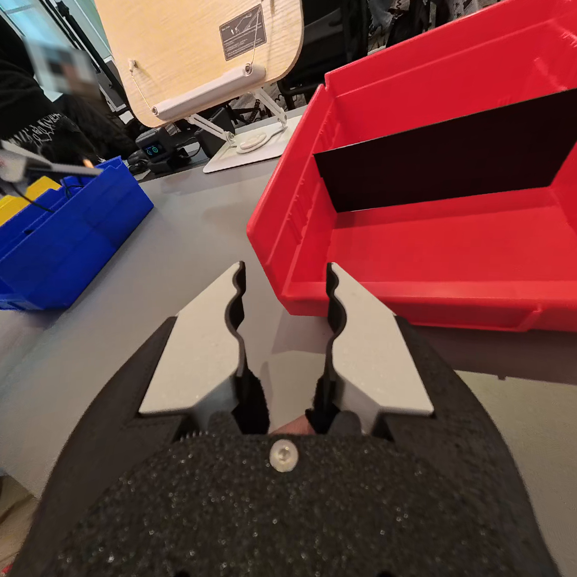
Input: If I'm looking through this camera, how far away is pixel (122, 181)? Tell me briefly.
Output: I'd estimate 459 mm.
Input: Depth to pixel (226, 562), please. Tell me briefly.
Output: Approximately 37 mm.
Input: Camera-to-pixel (157, 395) range? Tell me briefly.
Output: Approximately 65 mm.
Input: Distance of pixel (550, 65) from the lens? Tell me briefly.
Output: Depth: 213 mm.
Input: Estimate how far pixel (550, 212) lies from pixel (412, 307) in the physical scene. Tell me briefly.
Output: I get 162 mm.
Input: So how far is pixel (226, 562) from pixel (22, 301)? Tell me briefly.
Output: It comes to 482 mm.
Input: Measure pixel (122, 181) to pixel (550, 65), straight line. Tell me briefly.
Output: About 599 mm apart.
Input: Compare the depth of pixel (22, 301) and pixel (550, 212). Which is farther? Tell me briefly.
Output: Pixel (22, 301).
